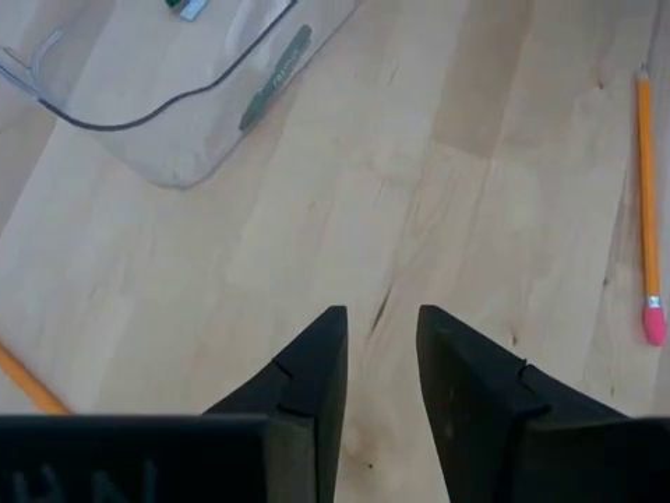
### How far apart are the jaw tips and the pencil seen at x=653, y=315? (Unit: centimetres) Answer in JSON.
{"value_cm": 26.5}

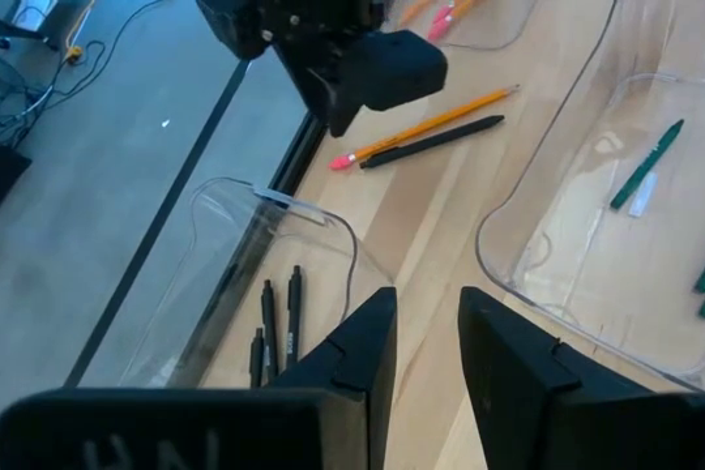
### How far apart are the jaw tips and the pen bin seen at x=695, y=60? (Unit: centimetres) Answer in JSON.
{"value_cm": 38.9}

